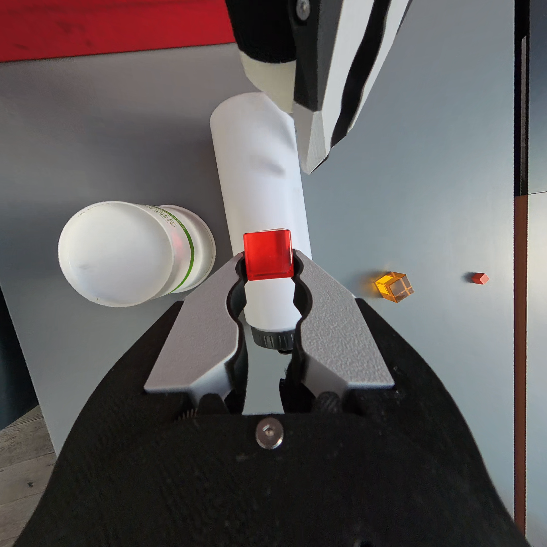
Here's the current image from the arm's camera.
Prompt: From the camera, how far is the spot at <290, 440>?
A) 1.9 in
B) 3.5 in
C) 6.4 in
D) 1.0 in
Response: A)

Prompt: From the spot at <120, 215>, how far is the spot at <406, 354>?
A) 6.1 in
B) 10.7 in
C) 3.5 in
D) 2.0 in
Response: A)

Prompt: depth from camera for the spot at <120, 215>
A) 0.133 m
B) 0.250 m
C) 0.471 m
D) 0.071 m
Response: A)

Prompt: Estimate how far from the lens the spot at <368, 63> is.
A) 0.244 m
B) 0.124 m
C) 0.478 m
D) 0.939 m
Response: B)

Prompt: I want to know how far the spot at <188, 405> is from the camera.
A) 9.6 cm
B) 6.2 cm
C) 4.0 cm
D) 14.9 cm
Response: B)

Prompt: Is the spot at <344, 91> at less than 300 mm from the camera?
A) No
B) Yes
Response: B)

